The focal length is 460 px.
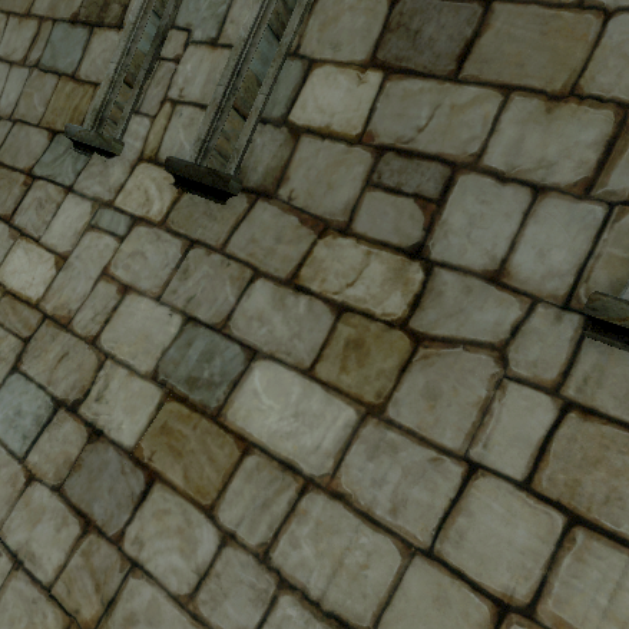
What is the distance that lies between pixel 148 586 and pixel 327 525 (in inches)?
32.8

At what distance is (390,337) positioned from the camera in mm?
1861

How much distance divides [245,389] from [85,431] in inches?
35.3

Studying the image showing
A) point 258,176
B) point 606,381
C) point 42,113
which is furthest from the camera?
point 42,113

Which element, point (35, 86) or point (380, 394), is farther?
point (35, 86)

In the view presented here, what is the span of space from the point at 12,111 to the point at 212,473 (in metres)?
3.23

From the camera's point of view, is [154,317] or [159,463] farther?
[154,317]

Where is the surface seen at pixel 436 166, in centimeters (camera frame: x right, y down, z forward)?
(52, -61, 202)

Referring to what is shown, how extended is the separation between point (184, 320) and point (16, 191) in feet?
5.93

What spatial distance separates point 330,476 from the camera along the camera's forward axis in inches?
67.8

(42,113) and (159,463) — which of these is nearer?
(159,463)

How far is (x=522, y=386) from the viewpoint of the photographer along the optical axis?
1.59 metres

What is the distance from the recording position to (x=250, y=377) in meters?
2.04

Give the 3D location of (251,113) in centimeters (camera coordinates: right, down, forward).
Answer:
(-32, -102, 254)

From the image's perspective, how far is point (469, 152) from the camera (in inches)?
77.1

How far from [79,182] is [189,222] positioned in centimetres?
98

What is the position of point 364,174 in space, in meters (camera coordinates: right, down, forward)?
(0.23, -0.62, 2.17)

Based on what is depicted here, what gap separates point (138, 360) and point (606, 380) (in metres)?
2.04

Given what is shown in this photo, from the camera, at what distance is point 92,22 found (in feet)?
11.2

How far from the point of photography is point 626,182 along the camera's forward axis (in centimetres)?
165

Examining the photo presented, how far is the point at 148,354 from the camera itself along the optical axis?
2.31 m

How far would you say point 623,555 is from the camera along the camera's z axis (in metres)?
1.28

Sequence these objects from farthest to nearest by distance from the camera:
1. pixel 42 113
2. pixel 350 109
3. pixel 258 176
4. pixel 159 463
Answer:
pixel 42 113
pixel 258 176
pixel 350 109
pixel 159 463
